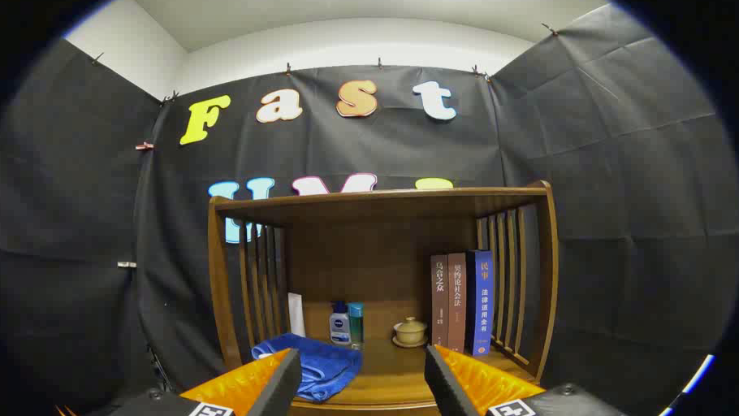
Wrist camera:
<question>How far does the camera sit from the saucer at column 409, row 345 (cm)? Leave out the unit.</question>
<answer>54.6</answer>
<question>What's the depth to the top shelf at column 378, row 201 (cm)? Leave out the unit.</question>
<answer>39.4</answer>
<question>I want to know how far the spot at pixel column 360, row 238 is from the camera. Use cm. Leave out the unit.</question>
<answer>69.3</answer>
<question>Estimate how far the top shelf at column 378, row 201 lies from the spot at pixel column 553, row 346 in the physical scene. Use cm. Leave out the unit.</question>
<answer>97.2</answer>
<question>Find the depth of the white bottle at column 339, row 324. Use cm. Leave out the unit.</question>
<answer>60.7</answer>
<question>Estimate the distance between the camera and the countertop at column 391, row 383. Use cm. Leave out the unit.</question>
<answer>37.6</answer>
<question>What is the depth value of the slatted side rail at column 516, row 287 (cm)? Leave out the unit.</question>
<answer>46.3</answer>
<question>What depth does the camera see the spot at pixel column 397, row 174 at (cm)? Leave out the unit.</question>
<answer>109.6</answer>
